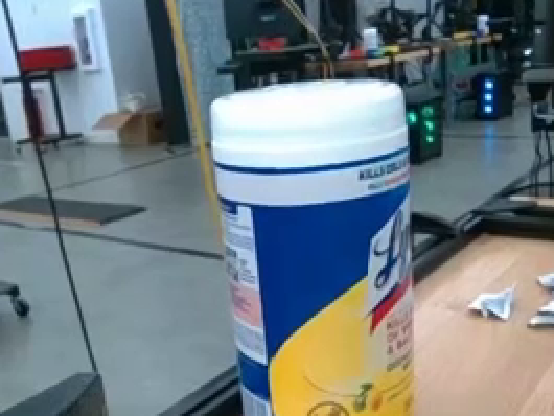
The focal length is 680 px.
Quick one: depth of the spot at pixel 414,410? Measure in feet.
1.4

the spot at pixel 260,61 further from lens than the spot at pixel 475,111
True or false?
False

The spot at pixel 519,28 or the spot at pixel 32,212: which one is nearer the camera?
spot at pixel 32,212

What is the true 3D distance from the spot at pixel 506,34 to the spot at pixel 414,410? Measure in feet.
15.5

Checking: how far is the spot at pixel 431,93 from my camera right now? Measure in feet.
13.8

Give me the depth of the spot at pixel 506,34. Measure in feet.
15.5

